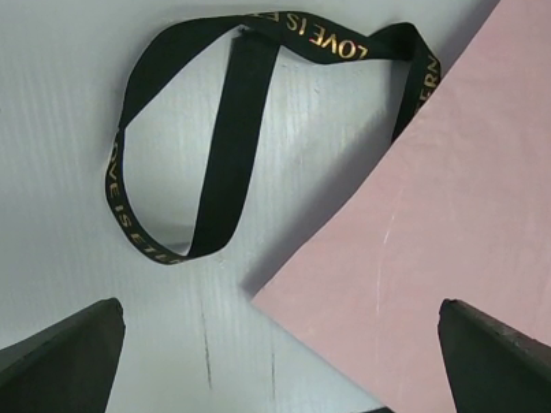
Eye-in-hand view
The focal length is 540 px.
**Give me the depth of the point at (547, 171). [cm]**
I'd estimate 35.7 cm.

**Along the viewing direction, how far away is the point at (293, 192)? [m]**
Around 0.304 m.

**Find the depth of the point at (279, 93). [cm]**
29.1 cm, roughly.

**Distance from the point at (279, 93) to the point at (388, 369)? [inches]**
7.5 in or so.

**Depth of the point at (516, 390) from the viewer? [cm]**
9.2 cm.

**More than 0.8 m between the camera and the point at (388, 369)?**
nope

